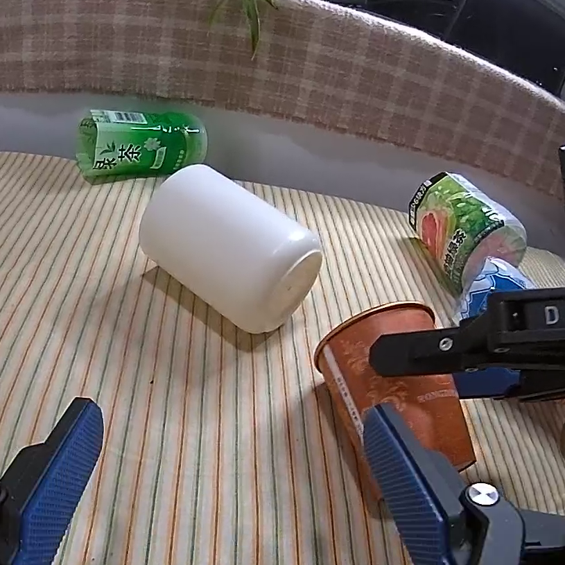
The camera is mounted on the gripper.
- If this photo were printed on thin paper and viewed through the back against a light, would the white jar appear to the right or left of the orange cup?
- Right.
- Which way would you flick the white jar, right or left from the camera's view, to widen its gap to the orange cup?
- Left.
